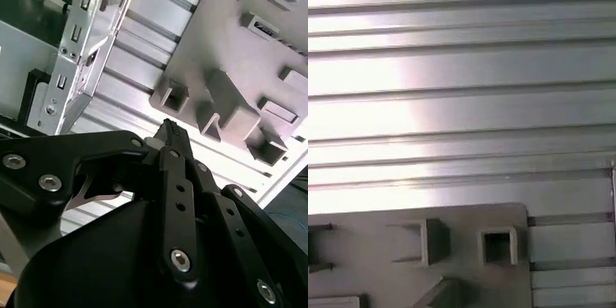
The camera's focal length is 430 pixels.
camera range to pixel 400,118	39.9 centimeters.
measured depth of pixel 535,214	37.1 centimeters.
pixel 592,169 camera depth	37.0 centimeters.
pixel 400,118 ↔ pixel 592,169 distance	17.6 centimeters.
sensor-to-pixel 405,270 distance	37.3 centimeters.
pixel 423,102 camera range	39.8 centimeters.
